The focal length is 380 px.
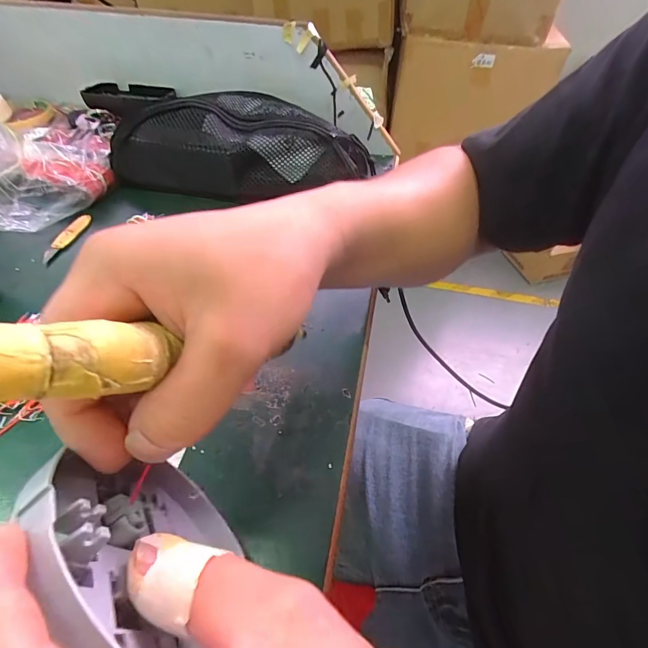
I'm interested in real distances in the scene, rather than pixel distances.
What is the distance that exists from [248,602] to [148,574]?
0.036 m

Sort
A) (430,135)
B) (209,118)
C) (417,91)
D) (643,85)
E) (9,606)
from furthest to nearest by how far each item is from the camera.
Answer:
(430,135) → (417,91) → (209,118) → (643,85) → (9,606)

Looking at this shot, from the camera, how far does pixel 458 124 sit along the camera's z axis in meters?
1.159

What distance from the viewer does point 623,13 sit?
3.519 feet

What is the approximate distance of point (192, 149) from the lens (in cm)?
39.2

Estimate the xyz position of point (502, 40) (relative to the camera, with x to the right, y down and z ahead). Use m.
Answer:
(0.481, -0.764, 1.016)

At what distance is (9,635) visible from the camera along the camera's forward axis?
0.244 feet

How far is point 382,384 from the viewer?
3.809 ft

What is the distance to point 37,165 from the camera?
1.246 ft

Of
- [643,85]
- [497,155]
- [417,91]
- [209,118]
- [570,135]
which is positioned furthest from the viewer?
[417,91]

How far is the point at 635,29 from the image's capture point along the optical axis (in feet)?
0.712

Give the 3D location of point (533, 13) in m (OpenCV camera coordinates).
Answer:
(0.538, -0.799, 0.967)

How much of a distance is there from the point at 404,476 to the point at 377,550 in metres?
0.074

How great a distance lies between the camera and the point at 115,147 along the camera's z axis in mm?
407

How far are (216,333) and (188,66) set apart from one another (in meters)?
0.466

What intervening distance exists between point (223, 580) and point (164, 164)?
1.366 feet

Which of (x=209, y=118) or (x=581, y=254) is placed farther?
(x=209, y=118)

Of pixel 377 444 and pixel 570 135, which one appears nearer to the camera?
pixel 570 135

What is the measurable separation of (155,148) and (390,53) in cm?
95.2

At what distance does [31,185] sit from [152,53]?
0.208 metres

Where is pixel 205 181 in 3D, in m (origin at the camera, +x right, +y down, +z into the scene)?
(-0.130, -0.157, 0.414)

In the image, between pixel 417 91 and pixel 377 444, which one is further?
pixel 417 91

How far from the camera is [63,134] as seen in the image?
0.443 meters
